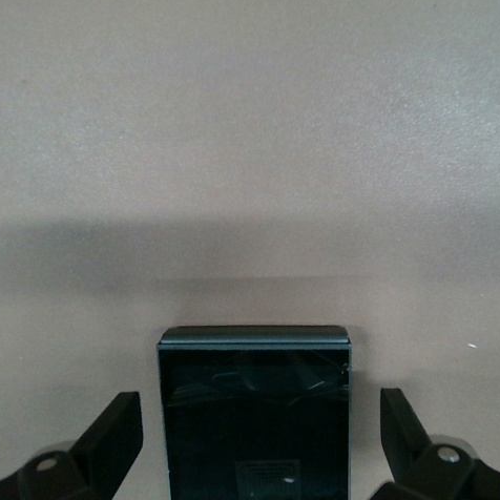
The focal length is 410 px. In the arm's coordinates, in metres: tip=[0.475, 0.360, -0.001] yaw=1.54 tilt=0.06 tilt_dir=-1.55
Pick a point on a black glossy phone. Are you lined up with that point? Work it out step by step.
Black glossy phone: pixel (253, 417)
Where the gripper would land: (261, 397)
Gap right in the image ≈ 0.000 m
Gap up in the image ≈ 0.001 m
Image right, in the arm's axes = (cos(yaw), sin(yaw)) = (cos(1.54), sin(1.54)) = (0.031, 1.000)
Image up, in the arm's axes = (-sin(yaw), cos(yaw)) = (-1.000, 0.031)
Move = gap right * image right + gap up * image up = 0.000 * (0.031, 1.000) + 0.001 * (-1.000, 0.031) = (-0.001, 0.000) m
New position = tip + move = (0.475, 0.360) + (-0.001, 0.000) = (0.474, 0.360) m
Length of the move = sqrt((-0.001)^2 + 0.000^2) = 0.001 m
Lined up (within 0.02 m)? 0.001 < 0.02, so yes
